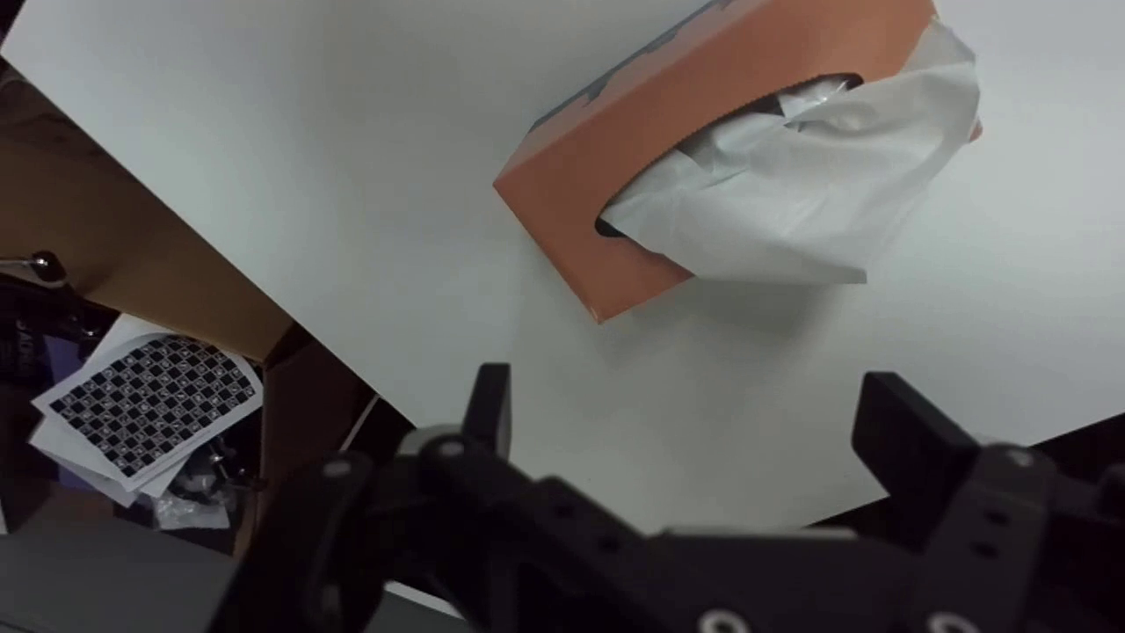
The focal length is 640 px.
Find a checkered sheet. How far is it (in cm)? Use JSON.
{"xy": [154, 409], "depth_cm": 110.8}
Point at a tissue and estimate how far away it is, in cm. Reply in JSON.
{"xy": [791, 193], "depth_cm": 30.3}
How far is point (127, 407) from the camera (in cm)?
109.8
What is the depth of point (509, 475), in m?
0.11
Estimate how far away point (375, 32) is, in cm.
47.2
